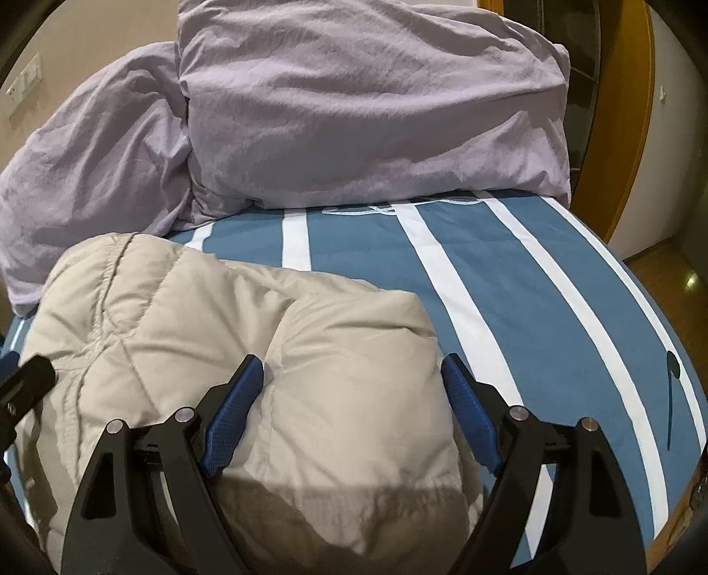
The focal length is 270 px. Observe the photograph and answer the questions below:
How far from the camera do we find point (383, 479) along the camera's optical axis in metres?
0.065

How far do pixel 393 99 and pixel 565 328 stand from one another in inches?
11.34

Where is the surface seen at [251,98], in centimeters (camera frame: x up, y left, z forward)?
(19.8, 10.6, 22.0)

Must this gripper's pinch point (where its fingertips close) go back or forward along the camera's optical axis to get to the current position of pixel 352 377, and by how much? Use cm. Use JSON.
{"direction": "back", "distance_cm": 3.8}

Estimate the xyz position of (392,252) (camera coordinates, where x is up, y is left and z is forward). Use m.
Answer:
(0.034, -0.039, 0.261)

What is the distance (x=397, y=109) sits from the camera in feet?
0.808

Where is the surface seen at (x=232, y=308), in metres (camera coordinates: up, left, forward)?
(-0.011, 0.063, 0.132)

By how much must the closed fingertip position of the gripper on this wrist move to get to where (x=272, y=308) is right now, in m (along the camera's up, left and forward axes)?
(0.026, 0.043, 0.009)

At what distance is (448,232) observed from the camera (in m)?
0.280

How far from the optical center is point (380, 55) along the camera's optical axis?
0.218 m

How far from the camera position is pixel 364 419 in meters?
0.079

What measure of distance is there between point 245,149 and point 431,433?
308 millimetres

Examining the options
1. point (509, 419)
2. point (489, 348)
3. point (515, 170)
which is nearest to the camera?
point (509, 419)

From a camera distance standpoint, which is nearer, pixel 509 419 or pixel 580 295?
pixel 509 419

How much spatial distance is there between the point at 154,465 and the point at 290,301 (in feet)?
0.347

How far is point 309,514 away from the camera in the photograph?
0.189ft

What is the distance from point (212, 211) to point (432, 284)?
0.981ft

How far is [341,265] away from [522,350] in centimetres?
17.5

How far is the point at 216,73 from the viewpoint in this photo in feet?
0.693

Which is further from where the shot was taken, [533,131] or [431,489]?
[533,131]

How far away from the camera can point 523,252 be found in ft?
0.828

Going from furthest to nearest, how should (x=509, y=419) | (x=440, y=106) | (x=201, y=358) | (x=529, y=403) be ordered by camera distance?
(x=440, y=106)
(x=529, y=403)
(x=201, y=358)
(x=509, y=419)

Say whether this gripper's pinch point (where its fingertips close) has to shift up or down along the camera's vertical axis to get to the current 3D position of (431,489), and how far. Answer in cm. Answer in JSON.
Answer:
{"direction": "down", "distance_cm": 2.7}

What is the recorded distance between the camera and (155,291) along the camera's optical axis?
118mm

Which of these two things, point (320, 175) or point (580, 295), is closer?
point (580, 295)

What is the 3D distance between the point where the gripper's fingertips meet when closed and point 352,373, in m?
0.037

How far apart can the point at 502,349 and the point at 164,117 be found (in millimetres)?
466
